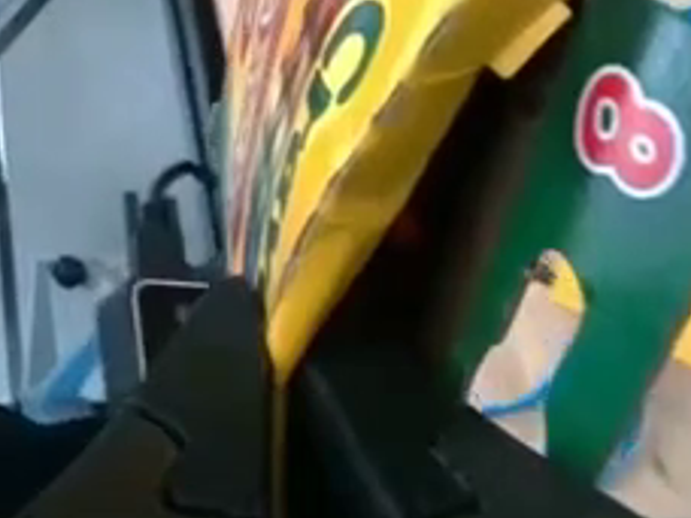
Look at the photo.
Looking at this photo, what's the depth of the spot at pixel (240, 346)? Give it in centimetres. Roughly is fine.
~9 centimetres
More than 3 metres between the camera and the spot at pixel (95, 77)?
no
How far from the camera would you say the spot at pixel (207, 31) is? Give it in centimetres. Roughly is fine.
~41 centimetres
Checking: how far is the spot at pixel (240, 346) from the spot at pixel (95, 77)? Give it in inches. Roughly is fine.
~82 inches
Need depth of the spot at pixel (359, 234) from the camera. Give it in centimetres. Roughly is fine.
~9 centimetres
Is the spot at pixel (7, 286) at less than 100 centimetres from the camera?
no
